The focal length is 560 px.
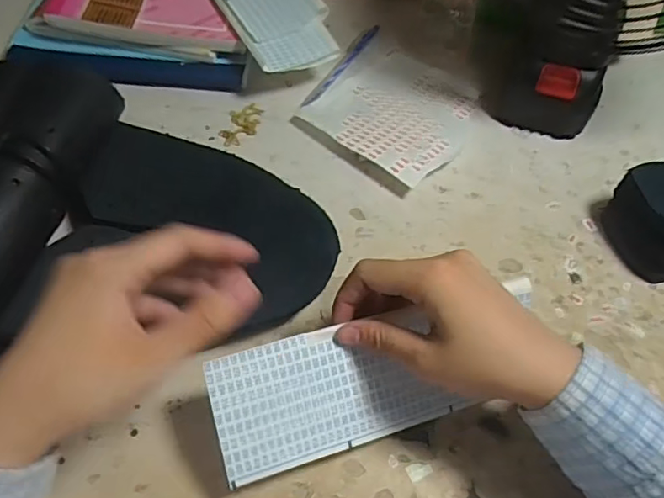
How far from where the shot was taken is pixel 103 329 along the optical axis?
0.234 metres

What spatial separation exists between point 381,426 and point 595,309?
0.184 metres

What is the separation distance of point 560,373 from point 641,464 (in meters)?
0.053

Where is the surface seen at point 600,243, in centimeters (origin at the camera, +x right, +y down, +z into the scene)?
(20.6, -0.4, 43.2)

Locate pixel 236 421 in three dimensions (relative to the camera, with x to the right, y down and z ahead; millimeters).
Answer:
(-51, 92, 300)

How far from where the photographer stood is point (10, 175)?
0.331m

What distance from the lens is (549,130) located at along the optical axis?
1.576 feet

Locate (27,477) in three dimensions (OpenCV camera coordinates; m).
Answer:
(-0.125, 0.093, 0.228)

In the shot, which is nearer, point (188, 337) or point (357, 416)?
point (188, 337)

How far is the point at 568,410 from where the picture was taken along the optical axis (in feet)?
0.860

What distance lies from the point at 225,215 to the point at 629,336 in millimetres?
294

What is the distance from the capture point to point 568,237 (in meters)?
0.434

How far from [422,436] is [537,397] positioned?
0.101 metres

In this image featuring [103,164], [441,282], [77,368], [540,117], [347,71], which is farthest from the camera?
[347,71]

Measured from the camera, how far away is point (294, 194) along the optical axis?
0.417 meters

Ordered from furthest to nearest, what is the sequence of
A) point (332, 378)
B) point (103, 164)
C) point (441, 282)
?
point (103, 164) > point (332, 378) > point (441, 282)

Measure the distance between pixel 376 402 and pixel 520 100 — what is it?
29.4cm

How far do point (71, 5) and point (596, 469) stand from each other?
51.3 centimetres

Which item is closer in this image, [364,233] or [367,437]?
[367,437]

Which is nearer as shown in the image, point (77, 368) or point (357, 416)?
point (77, 368)

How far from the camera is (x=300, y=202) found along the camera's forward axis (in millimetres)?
414

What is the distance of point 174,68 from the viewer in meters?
0.498

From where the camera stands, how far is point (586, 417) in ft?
0.852
